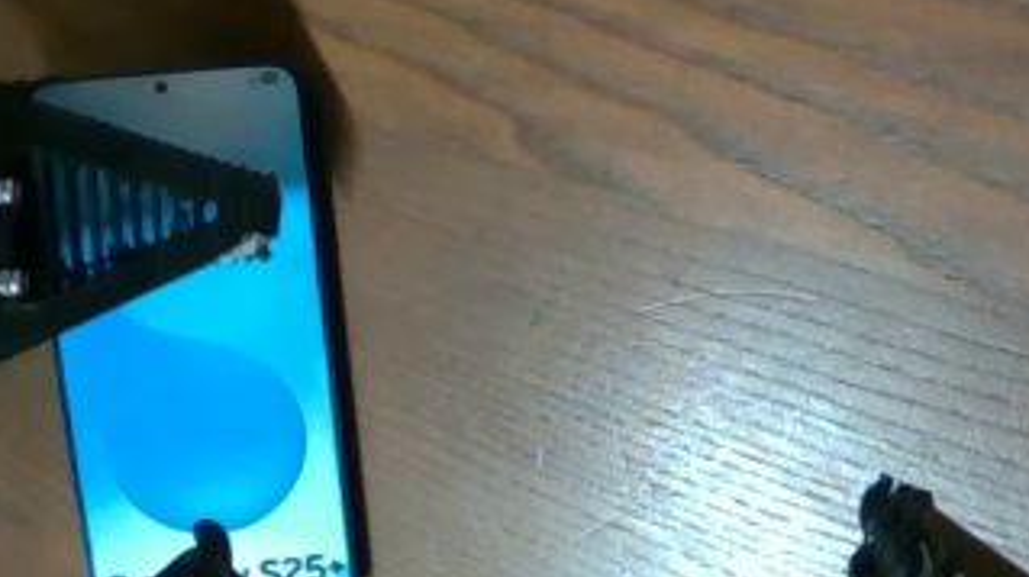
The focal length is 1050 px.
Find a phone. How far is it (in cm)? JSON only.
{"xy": [201, 375], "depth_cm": 28.9}
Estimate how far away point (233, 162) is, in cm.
27.7
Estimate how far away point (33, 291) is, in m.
0.24
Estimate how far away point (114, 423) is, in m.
0.29
